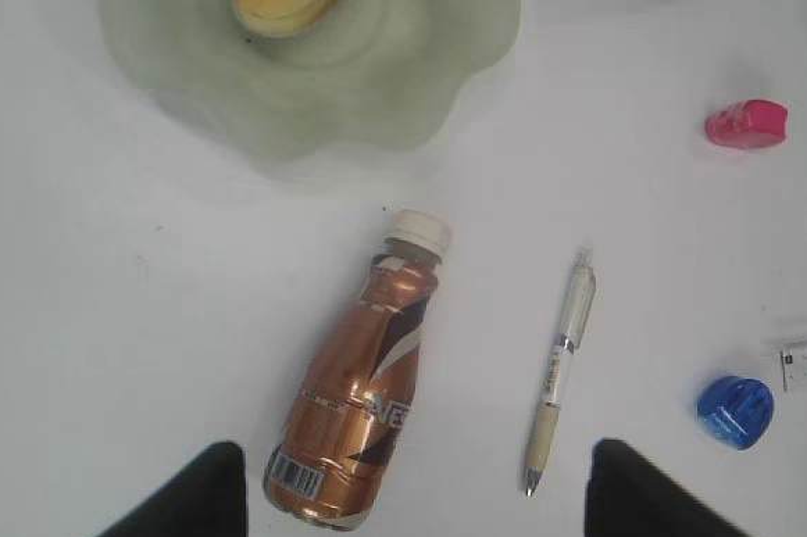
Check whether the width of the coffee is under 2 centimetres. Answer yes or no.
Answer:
no
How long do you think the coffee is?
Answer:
In the real world, the longest dimension of the coffee is about 16.4 centimetres.
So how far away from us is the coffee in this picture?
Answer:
The estimated depth of the coffee from the camera is 33.1 centimetres.
